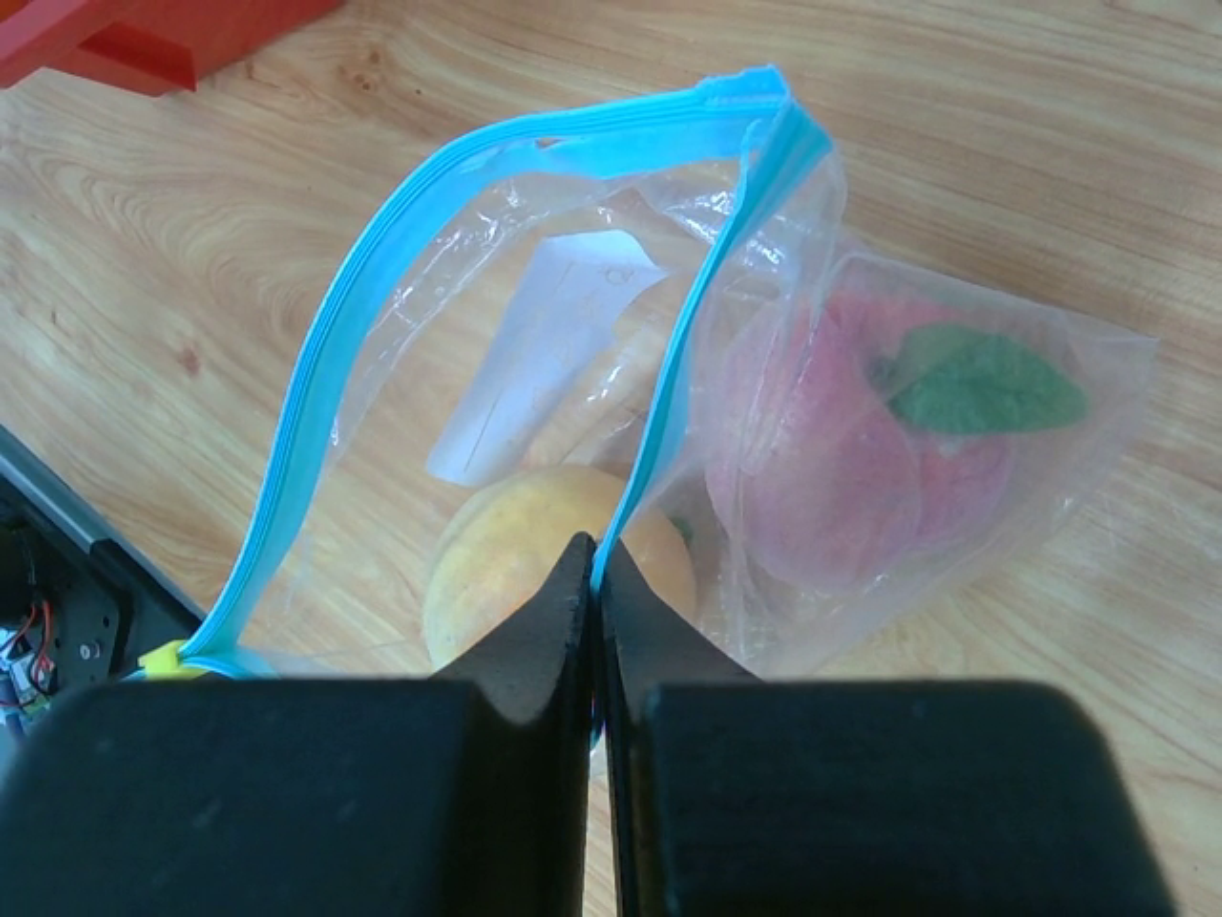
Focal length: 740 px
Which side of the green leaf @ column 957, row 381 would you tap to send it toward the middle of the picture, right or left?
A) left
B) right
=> B
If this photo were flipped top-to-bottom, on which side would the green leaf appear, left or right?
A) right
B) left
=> A
